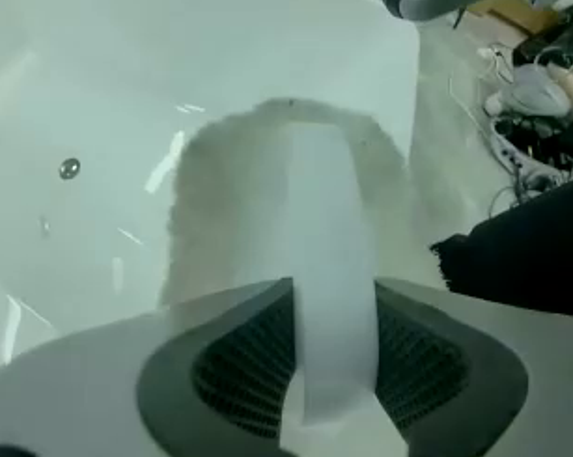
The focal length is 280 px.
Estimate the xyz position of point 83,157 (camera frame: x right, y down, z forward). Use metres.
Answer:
(-0.575, -0.164, 0.702)

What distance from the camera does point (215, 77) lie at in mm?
671

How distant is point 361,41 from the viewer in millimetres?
470

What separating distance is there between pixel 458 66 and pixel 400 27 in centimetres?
123.1

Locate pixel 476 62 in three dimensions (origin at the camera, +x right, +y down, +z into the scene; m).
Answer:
(1.146, -0.936, 1.253)

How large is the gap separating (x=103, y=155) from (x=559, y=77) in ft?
5.065

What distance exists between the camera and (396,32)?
42.3 cm

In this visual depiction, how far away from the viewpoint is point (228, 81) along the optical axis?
26.38 inches

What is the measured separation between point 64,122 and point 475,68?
1.969 metres

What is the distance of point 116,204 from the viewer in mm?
680

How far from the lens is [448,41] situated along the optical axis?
1.275m

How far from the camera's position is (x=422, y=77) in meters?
1.193

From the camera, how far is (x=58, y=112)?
718 mm

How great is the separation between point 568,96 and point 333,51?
94.4 cm

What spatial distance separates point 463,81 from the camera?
47.63 inches

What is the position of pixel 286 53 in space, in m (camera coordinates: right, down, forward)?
(-0.008, -0.388, 0.549)
